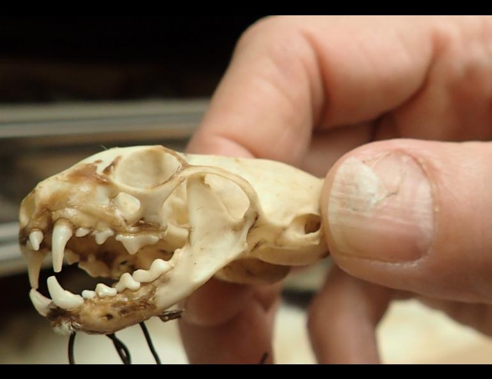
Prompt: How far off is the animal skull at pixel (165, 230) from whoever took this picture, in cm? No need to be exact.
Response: 14 cm

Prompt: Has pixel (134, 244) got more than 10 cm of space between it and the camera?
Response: Yes

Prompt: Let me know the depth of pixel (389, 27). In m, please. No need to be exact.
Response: 0.20 m

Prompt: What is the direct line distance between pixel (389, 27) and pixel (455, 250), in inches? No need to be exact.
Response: 3 in

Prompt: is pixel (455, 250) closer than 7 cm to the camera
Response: No

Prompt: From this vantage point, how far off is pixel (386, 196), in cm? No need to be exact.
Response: 15 cm

